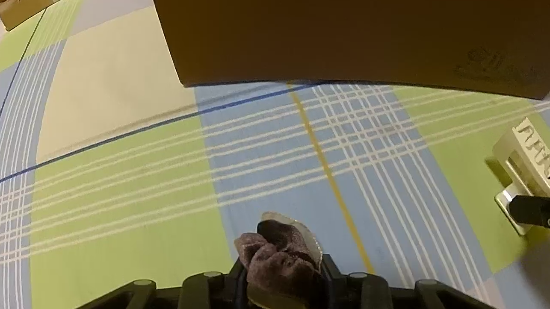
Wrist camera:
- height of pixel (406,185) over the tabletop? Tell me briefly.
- Its height is 0.0 cm.
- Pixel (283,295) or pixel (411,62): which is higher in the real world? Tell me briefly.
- It's pixel (283,295).
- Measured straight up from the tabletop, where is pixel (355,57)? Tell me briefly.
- Its height is 2.6 cm.
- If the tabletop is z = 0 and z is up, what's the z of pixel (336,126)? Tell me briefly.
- Its height is 0.0 cm.
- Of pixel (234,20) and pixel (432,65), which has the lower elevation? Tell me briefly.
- Pixel (432,65) is lower.
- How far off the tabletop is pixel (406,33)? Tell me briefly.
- Its height is 5.2 cm.
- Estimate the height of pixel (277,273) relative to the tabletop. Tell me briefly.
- Its height is 5.9 cm.
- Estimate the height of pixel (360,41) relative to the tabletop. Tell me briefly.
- It's 4.2 cm up.
